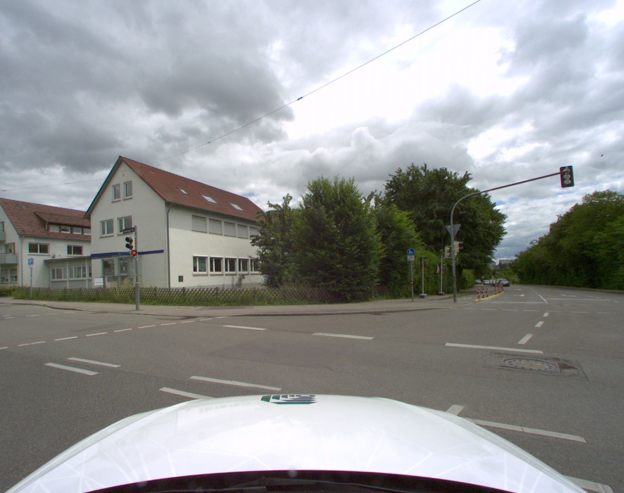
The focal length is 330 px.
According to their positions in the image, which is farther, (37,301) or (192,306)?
(37,301)

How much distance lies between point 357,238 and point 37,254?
3792 centimetres

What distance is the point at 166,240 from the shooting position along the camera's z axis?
76.5 feet

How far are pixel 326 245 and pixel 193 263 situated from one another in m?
12.7

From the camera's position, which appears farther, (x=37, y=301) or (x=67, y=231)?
(x=67, y=231)

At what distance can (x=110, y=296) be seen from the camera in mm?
17708

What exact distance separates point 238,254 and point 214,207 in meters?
5.11

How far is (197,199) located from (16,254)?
23809 millimetres

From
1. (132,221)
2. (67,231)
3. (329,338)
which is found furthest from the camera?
(67,231)

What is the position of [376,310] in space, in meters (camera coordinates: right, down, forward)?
(2.48, 2.48, 13.17)

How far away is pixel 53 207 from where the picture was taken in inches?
1621

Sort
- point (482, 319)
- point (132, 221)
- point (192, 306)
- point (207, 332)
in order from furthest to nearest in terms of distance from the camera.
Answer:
point (132, 221), point (192, 306), point (482, 319), point (207, 332)

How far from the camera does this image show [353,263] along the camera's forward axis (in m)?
18.4

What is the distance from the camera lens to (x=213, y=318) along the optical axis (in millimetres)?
11397

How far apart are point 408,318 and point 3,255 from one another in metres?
42.3

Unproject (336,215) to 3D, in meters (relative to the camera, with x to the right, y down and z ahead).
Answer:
(1.27, -1.70, 18.88)

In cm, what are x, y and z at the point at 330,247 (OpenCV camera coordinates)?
(93, 5, 1819)

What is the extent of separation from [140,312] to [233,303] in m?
4.19

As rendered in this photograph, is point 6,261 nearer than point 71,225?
Yes

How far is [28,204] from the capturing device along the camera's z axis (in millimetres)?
38601

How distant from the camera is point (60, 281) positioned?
35.1 meters

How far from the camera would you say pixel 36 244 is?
3556 cm

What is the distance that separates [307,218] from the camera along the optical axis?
20103 mm
